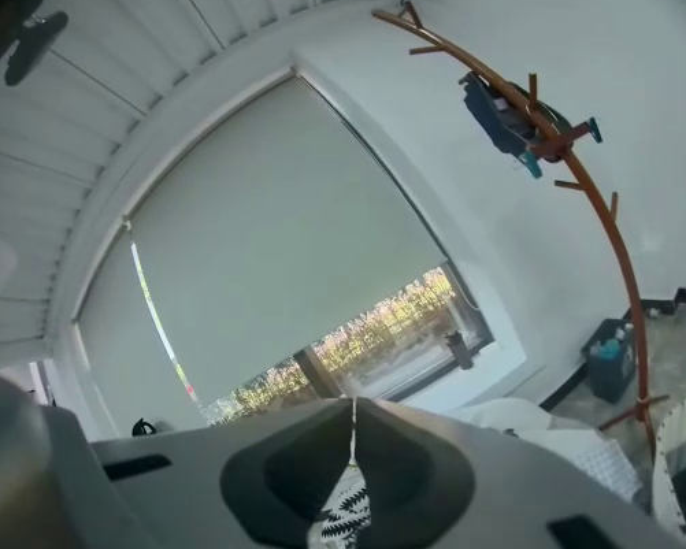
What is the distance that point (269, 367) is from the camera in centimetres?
97.5

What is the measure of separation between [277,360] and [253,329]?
7.95 inches

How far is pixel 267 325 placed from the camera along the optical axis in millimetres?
991

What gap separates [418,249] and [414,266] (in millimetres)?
81

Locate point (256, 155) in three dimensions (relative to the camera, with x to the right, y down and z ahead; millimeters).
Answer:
(-503, -700, 1096)

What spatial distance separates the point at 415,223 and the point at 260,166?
89.9cm

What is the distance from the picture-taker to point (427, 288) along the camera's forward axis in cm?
105.6

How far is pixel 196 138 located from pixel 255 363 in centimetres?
155.1

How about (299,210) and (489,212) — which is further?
(299,210)

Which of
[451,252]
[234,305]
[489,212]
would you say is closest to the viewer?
[489,212]

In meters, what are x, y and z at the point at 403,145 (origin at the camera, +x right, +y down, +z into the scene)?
(0.244, -0.545, 0.785)

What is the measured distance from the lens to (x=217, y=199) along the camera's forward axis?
1104mm

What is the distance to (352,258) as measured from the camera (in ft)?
3.158

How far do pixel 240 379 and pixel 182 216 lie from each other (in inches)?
41.86

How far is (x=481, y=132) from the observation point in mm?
741

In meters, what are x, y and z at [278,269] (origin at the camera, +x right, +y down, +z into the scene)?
(-0.318, -0.030, 1.006)

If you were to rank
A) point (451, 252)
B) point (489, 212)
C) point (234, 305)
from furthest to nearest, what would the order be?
point (234, 305)
point (451, 252)
point (489, 212)

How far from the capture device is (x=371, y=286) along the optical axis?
93.8 centimetres

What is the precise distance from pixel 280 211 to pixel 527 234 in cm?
115.0

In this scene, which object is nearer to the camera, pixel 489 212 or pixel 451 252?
pixel 489 212

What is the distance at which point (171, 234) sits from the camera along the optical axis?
1141 millimetres

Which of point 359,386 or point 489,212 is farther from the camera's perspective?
point 359,386

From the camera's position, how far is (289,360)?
1058 mm
